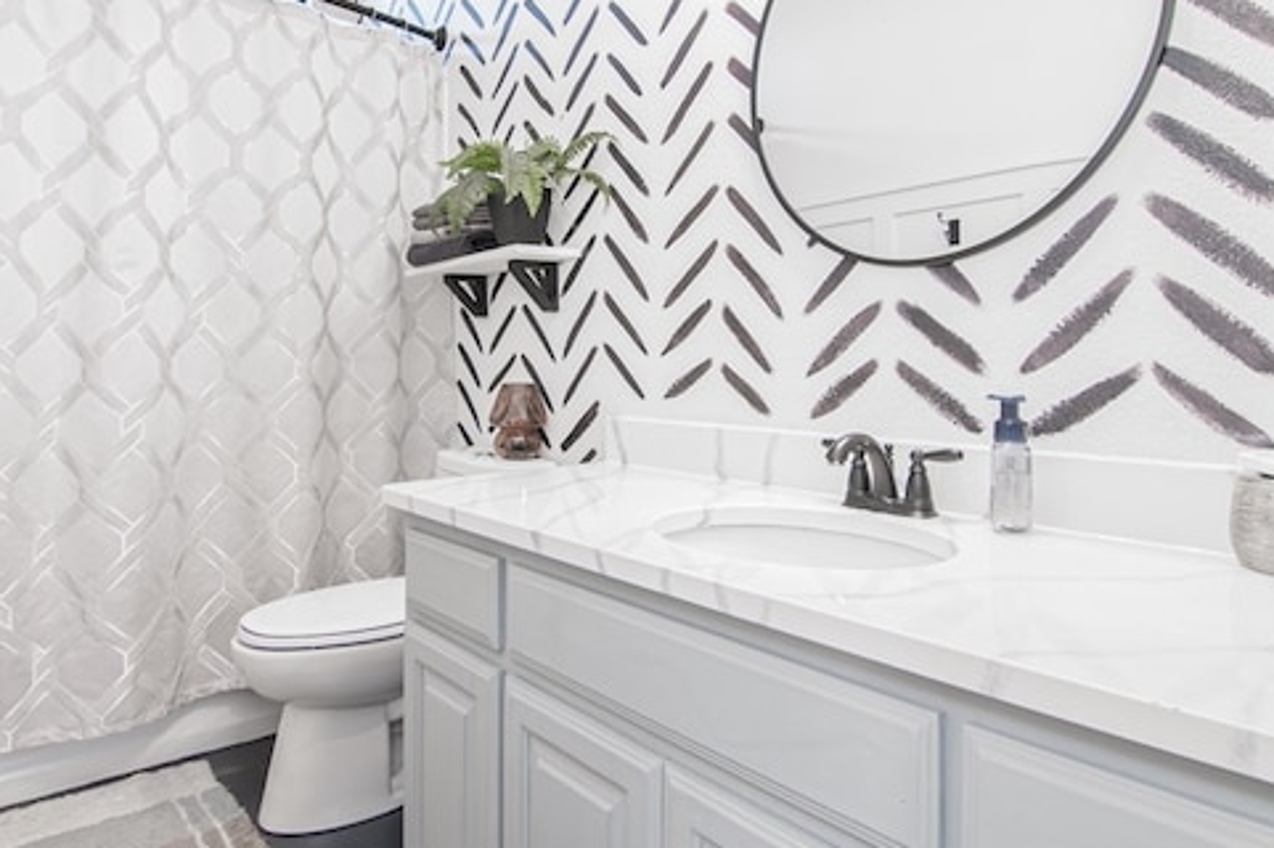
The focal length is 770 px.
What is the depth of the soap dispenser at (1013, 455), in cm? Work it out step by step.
Edge pixels: (1010, 394), (1010, 533)
Real span ≈ 19.1 cm
Span in the image = 533 - 394 = 139 px
Depth = focal length × real span / span in the image = 770 × 19.1 / 139 = 105.8 cm
